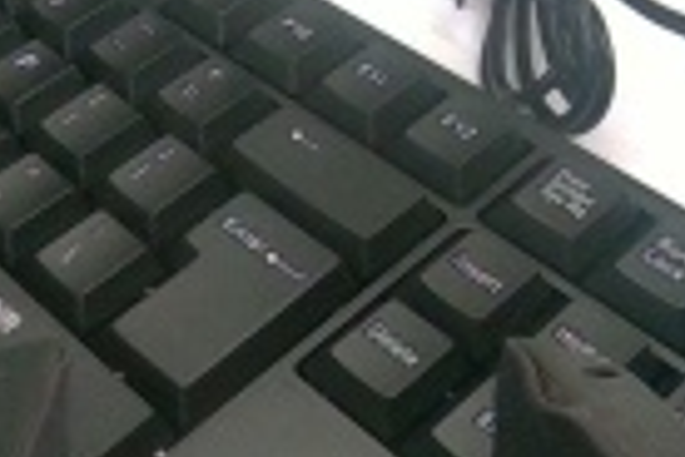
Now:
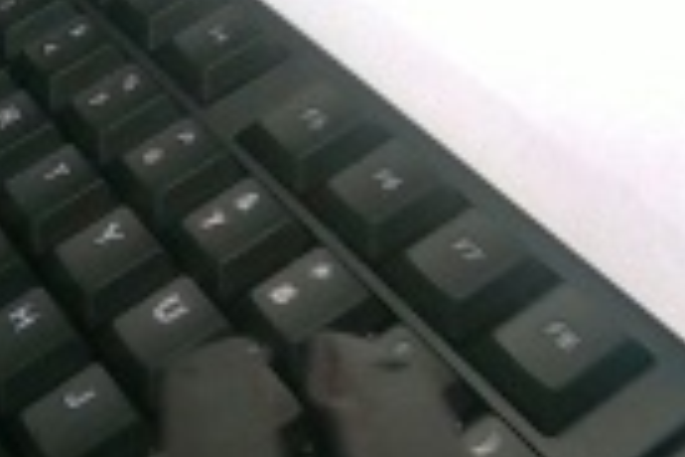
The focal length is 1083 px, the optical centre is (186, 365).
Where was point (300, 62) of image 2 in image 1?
out of view
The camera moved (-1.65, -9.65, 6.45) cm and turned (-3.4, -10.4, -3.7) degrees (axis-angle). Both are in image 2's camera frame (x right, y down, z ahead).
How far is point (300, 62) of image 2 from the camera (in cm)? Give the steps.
Match in image 1: out of view, so can't triangulate
Depth by eye ~ 19.1 cm
